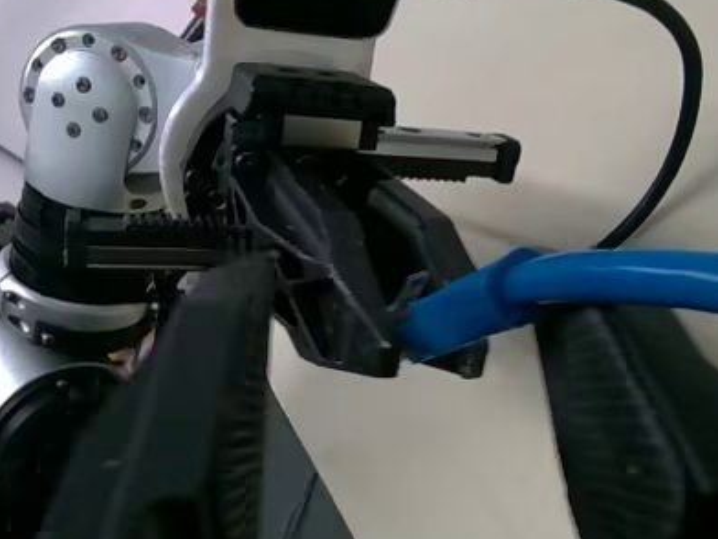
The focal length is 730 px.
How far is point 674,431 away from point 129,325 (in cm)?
27.3

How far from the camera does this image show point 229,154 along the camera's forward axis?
0.554 ft

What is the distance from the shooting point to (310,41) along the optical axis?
16.7 centimetres

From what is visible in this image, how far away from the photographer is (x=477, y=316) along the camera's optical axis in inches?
3.41

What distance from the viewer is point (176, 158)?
188 mm

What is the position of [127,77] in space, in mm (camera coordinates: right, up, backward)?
(-79, 66, -240)

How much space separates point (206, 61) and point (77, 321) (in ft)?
0.551

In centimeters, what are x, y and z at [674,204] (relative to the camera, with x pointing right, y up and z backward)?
(11.1, 2.3, -25.7)

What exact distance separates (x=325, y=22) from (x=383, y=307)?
8.8cm

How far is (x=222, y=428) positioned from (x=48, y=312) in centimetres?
25.6

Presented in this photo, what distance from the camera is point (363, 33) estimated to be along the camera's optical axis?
0.544ft

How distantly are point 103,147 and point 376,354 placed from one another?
7.14 inches

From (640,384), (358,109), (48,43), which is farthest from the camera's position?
(48,43)

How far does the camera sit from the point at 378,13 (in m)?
0.161

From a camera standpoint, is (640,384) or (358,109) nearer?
(640,384)

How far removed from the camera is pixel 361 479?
0.289 m

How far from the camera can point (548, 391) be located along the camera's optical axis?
86 mm

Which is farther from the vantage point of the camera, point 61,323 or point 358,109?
point 61,323

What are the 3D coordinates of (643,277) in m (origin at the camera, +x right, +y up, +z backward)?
(0.027, -0.001, -0.070)

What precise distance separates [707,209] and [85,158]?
0.214 m

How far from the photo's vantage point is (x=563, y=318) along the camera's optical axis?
0.081 metres

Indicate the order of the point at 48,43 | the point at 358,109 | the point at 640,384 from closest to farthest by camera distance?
1. the point at 640,384
2. the point at 358,109
3. the point at 48,43
